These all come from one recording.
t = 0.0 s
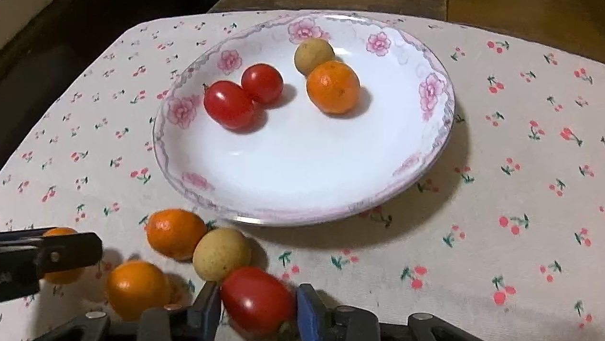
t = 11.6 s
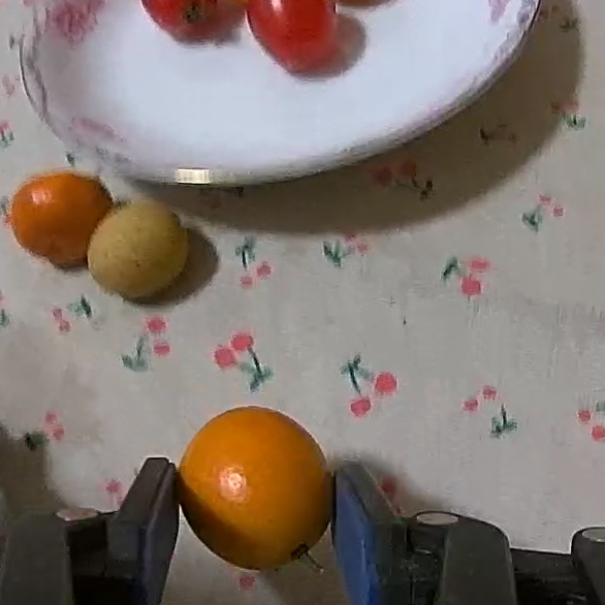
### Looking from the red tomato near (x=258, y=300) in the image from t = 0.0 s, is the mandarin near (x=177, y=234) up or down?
up

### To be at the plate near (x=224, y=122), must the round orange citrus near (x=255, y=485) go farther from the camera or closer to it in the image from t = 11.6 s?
farther

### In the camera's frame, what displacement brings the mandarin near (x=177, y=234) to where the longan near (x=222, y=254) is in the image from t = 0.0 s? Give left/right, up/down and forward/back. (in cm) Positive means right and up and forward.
+2.5, -0.9, -0.9

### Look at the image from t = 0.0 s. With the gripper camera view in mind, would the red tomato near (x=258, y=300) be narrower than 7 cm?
yes

